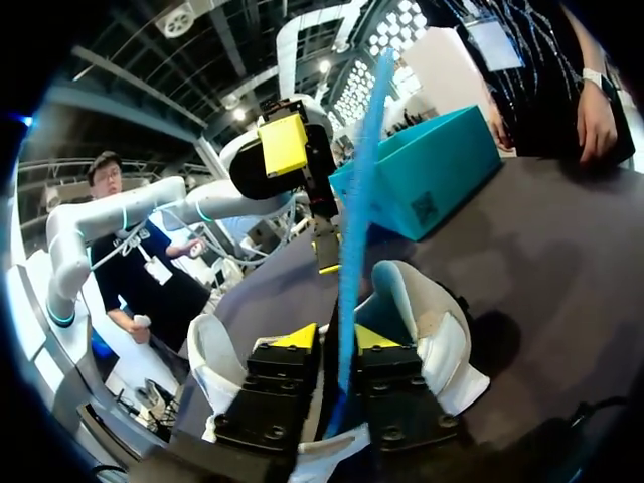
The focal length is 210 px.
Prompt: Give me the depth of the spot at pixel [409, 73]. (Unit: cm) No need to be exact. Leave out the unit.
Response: 467

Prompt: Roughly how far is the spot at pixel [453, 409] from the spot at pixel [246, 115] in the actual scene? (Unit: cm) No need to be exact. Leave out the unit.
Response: 818

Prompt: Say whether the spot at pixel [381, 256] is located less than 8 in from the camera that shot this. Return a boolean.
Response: False

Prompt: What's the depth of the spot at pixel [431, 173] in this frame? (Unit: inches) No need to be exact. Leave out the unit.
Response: 12

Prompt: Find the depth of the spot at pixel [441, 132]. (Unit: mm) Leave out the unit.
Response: 283

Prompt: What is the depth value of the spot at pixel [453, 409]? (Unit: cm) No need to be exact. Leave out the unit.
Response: 10

